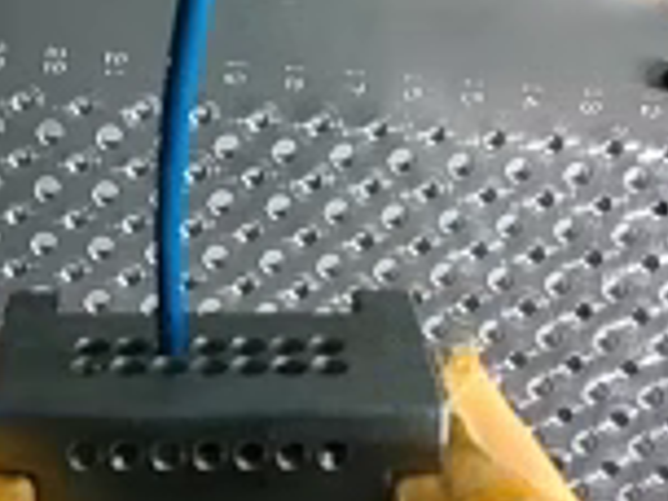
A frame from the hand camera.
Input: How far does the surface at 147,292 lie from the point of view of this shot?
Output: roughly 18.1 inches
Input: Determine the distance from the surface at 555,68 to the surface at 147,292.
Output: roughly 6.2 inches
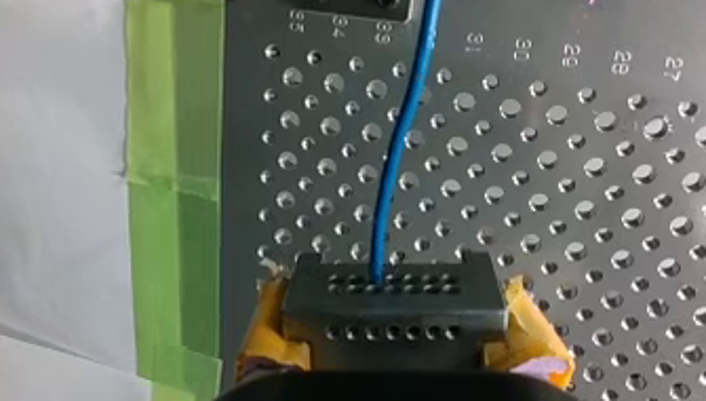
Input: How far does the surface at 144,247 lie from the point of view of this shot?
Output: roughly 13.6 inches
Input: Determine the distance from the surface at 685,17 to the surface at 578,197.
Output: roughly 3.3 inches
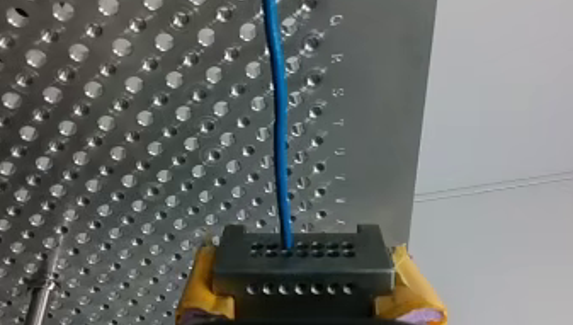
Input: How far does the surface at 11,34 lie from the point of view of this shot?
Output: roughly 9.4 inches
Input: Determine the distance from the surface at 36,160 to the surface at 62,162.
Output: roughly 0.5 inches
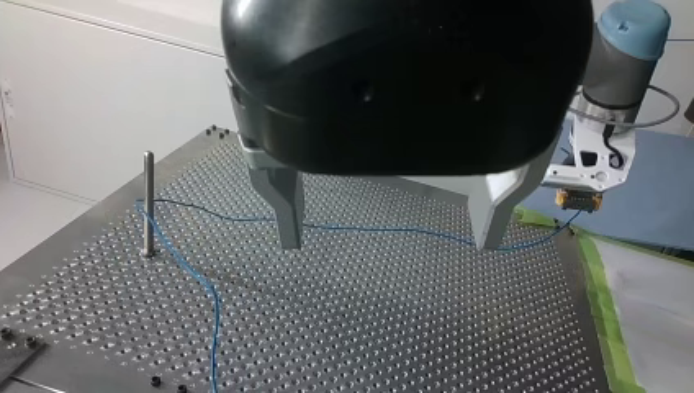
Input: How far does the surface at 606,343 lie from the point of view of this shot?
Output: roughly 29.3 inches
Input: Determine the distance from the surface at 4,261 to the surface at 125,31.
Output: roughly 31.7 inches
